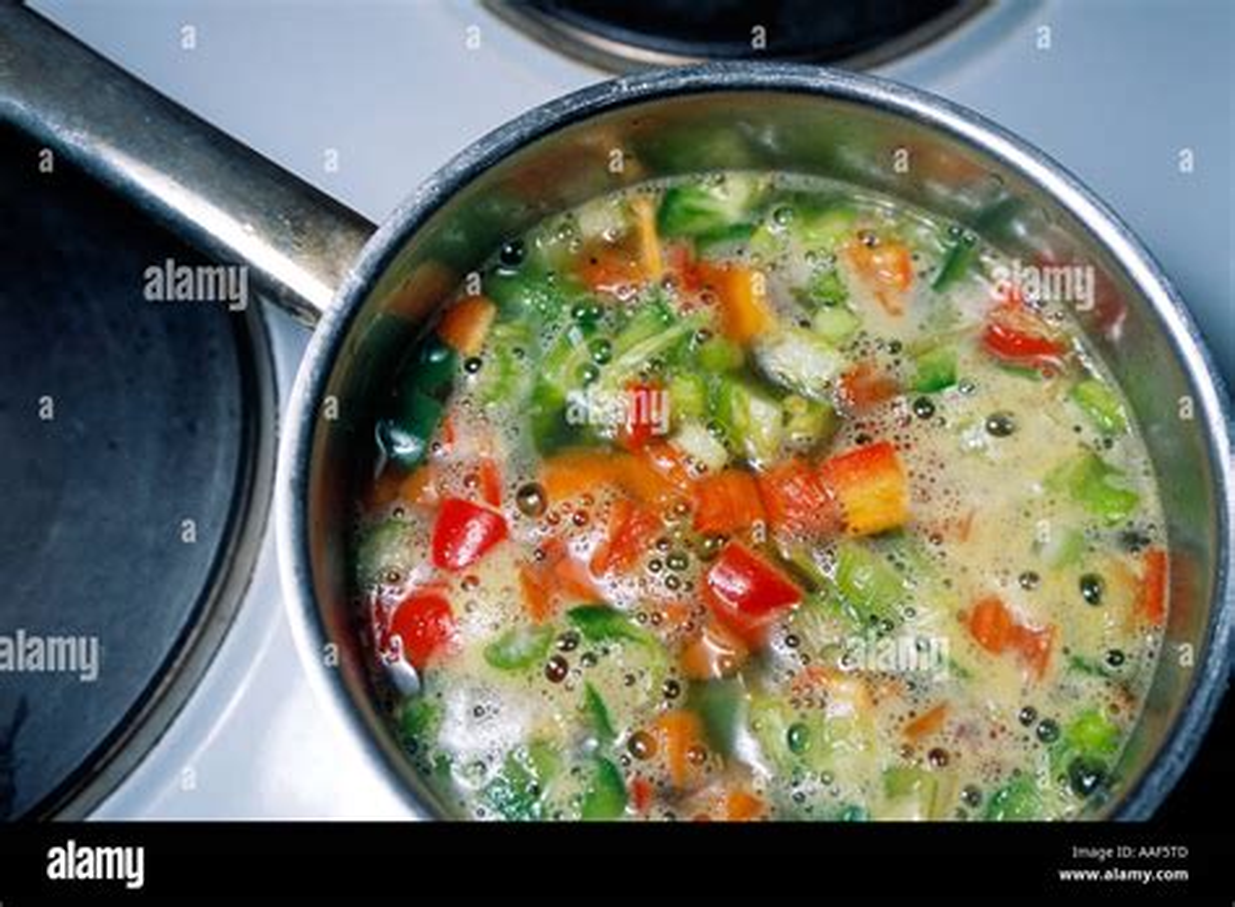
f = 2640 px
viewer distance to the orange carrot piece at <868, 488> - 57.0 cm
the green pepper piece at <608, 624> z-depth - 56.4 cm
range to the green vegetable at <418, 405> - 58.2 cm
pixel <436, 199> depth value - 54.5 cm
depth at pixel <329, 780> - 60.5 cm
